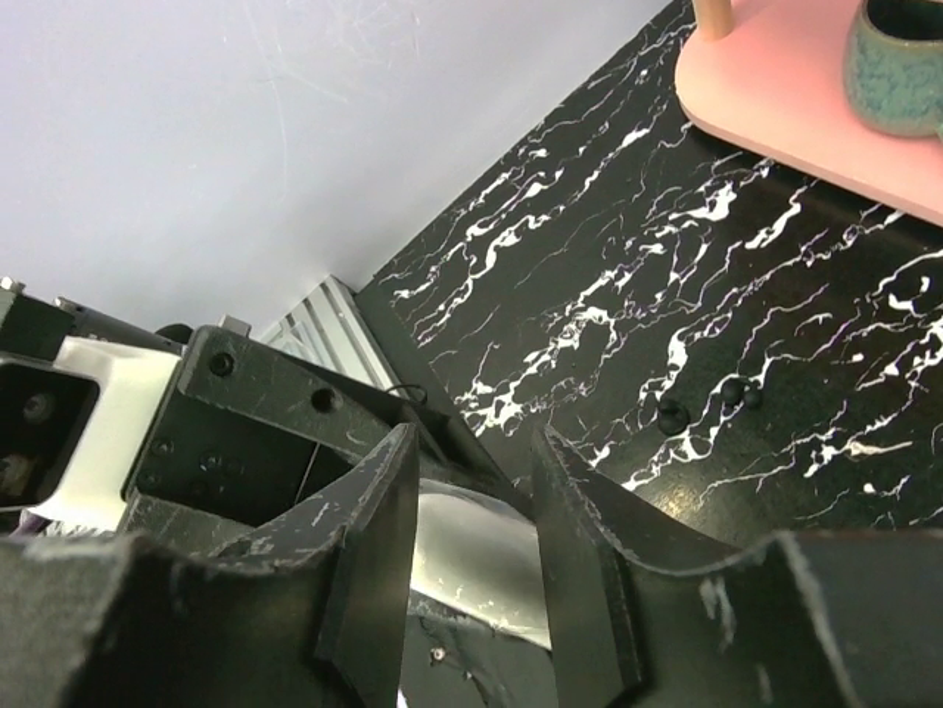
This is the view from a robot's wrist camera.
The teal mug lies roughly 391mm from the fingertips.
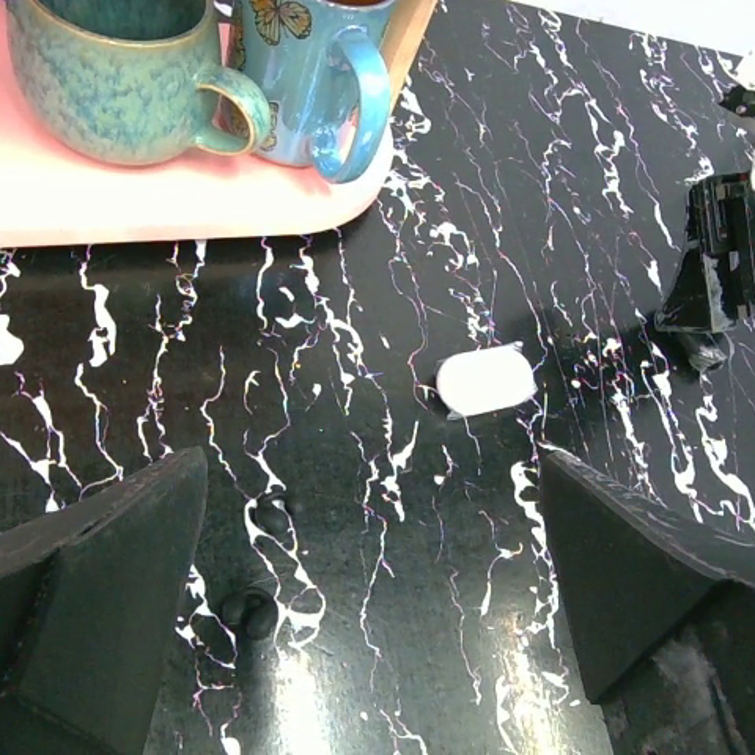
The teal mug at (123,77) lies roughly 251mm from the fingertips.
